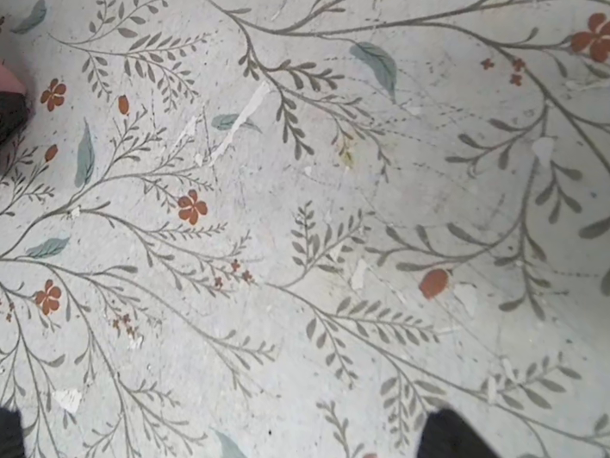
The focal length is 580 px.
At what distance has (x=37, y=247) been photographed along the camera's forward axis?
0.920 ft

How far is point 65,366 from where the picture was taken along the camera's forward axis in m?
0.270

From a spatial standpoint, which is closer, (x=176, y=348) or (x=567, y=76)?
(x=567, y=76)

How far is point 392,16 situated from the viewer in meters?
0.223

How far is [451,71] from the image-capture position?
0.215 m

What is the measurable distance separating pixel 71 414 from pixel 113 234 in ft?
0.249

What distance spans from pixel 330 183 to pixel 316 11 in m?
0.068

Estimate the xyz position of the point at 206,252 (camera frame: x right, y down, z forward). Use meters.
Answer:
(-0.043, 0.008, 0.247)

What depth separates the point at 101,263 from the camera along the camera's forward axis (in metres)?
0.266

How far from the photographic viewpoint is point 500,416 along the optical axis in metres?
0.207

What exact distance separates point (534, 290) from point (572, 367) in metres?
0.022

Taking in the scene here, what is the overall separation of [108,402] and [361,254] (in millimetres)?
128

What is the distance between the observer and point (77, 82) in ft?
0.913

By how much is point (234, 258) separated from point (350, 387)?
63 millimetres

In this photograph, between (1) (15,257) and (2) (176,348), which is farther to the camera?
(1) (15,257)

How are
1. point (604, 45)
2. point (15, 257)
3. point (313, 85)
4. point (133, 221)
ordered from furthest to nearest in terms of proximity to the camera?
point (15, 257), point (133, 221), point (313, 85), point (604, 45)

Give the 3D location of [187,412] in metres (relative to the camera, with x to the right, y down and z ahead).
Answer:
(-0.049, 0.067, 0.246)

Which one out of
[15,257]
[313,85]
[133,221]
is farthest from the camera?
[15,257]

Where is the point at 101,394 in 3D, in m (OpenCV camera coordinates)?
(-0.091, 0.066, 0.261)

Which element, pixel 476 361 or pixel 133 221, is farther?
pixel 133 221

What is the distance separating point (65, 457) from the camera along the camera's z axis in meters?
0.266

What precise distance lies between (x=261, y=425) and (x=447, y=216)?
0.101 m

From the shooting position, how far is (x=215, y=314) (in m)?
0.244
